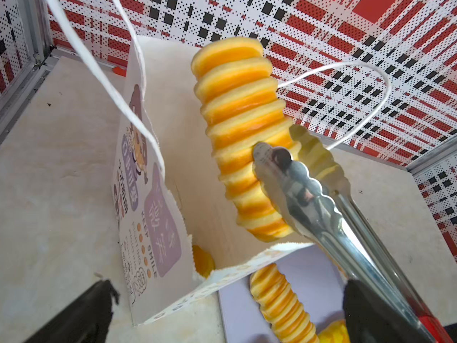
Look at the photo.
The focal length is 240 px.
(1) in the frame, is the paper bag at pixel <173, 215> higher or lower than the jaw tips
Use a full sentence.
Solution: The paper bag at pixel <173, 215> is higher in the frame.
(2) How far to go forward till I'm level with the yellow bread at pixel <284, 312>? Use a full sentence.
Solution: Looking down the gripper's axis, the fingertips are behind the yellow bread at pixel <284, 312> by 17.5 centimeters.
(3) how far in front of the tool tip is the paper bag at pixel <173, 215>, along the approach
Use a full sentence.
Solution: The axial distance from the jaws to the paper bag at pixel <173, 215> is 6.6 centimeters.
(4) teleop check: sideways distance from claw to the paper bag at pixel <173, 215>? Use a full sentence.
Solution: The lateral offset of the paper bag at pixel <173, 215> from the gripper fingertips is 3.4 centimeters left.
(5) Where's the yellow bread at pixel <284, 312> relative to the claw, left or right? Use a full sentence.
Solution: Relative to the gripper, the yellow bread at pixel <284, 312> is on the right.
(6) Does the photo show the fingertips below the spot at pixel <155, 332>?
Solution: No.
